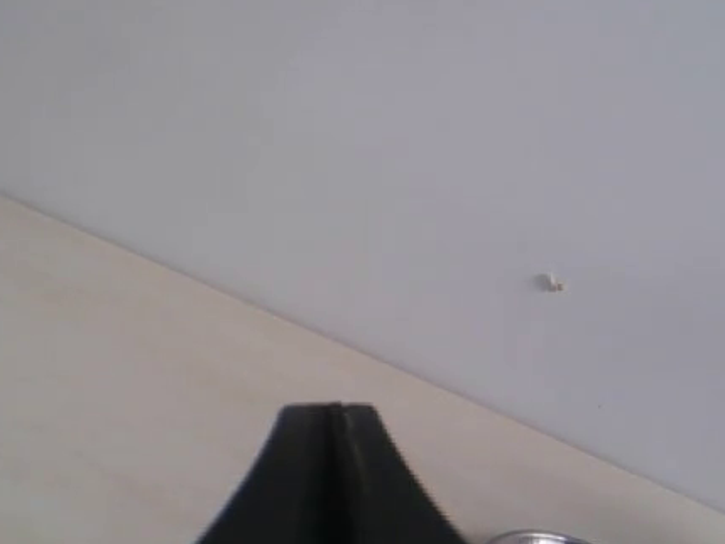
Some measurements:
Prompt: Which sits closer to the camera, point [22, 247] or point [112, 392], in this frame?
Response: point [112, 392]

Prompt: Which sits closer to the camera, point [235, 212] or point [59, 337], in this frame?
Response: point [59, 337]

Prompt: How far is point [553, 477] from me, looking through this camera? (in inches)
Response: 26.8

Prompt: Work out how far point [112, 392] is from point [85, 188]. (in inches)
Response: 9.4

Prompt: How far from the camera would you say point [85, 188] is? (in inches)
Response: 27.3

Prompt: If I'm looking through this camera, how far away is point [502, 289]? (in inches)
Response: 27.8

